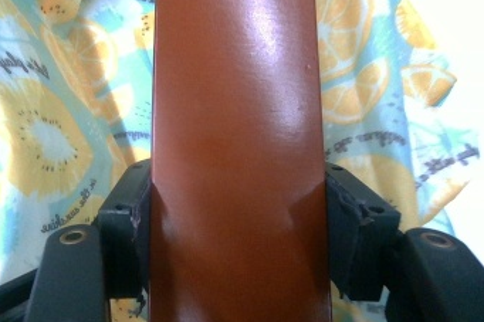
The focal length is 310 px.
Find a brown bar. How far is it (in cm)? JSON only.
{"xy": [239, 260], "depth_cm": 7.7}
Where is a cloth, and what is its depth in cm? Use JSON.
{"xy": [29, 125], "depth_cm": 10.6}
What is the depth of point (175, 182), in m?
0.083
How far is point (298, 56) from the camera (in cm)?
8.8
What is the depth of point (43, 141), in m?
0.111
